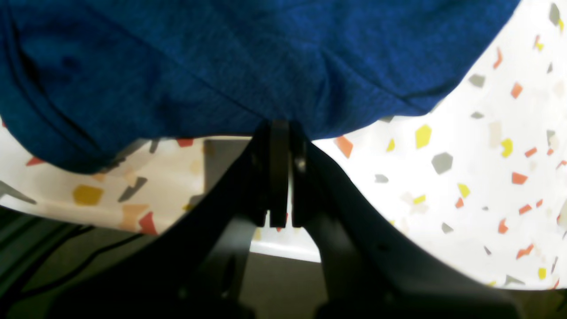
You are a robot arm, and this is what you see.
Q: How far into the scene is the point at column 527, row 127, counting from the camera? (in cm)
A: 15.0 cm
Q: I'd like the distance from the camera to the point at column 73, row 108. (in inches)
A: 4.5 in
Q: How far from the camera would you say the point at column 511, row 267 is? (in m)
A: 0.181 m
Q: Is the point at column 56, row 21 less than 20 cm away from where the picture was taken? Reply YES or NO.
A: YES
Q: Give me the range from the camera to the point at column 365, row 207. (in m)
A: 0.069 m
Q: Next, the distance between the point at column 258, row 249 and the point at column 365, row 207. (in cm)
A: 9.1 cm
